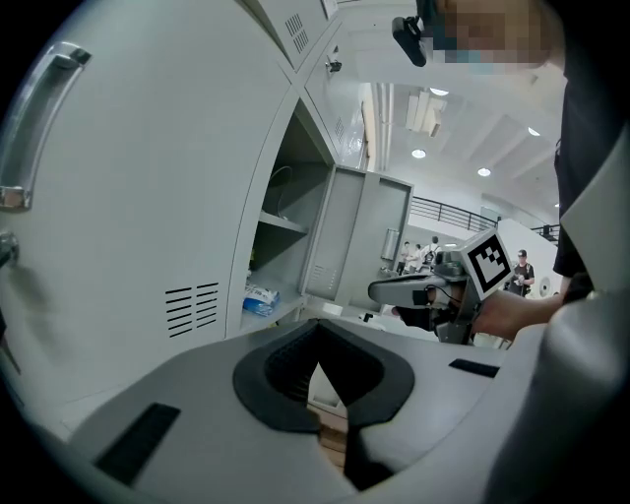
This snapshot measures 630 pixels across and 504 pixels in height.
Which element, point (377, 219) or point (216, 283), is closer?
point (216, 283)

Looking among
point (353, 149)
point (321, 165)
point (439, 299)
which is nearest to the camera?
point (439, 299)

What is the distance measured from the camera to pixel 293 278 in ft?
1.710

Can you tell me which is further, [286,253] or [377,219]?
[286,253]

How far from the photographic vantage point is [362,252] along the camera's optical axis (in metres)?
0.432

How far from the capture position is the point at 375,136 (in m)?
3.933

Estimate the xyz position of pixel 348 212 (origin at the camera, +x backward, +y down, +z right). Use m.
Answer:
(-0.434, -0.115, 0.101)

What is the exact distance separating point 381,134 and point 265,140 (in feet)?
19.118

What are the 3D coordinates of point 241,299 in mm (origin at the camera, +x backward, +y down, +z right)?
(-216, 78, -117)

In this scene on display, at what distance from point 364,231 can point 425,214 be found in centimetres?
602.8

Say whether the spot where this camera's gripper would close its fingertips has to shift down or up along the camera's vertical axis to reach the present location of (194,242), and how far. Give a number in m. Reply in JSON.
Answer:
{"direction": "up", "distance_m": 0.061}

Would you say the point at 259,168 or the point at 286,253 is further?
the point at 286,253

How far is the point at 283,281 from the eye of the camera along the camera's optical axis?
0.537 m

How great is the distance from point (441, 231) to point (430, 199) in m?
1.277

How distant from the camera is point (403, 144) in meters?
4.261

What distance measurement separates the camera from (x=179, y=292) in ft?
0.398

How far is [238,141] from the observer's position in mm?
138

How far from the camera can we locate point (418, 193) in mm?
4649

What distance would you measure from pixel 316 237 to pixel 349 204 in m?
0.143

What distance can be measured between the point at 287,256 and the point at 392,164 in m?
6.312

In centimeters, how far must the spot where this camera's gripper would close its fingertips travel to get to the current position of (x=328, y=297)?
36.1

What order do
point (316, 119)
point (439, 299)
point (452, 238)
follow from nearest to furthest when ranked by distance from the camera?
point (439, 299) < point (316, 119) < point (452, 238)

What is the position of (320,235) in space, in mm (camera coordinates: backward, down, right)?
(-452, -45, 16)

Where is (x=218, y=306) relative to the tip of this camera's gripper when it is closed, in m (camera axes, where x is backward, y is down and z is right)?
(-0.064, 0.023, -0.139)

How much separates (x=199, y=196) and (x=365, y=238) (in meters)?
0.407

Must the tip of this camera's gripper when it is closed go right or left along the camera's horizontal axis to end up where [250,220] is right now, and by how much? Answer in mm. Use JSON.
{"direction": "left", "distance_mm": 98}

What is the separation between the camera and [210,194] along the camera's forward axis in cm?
13.2
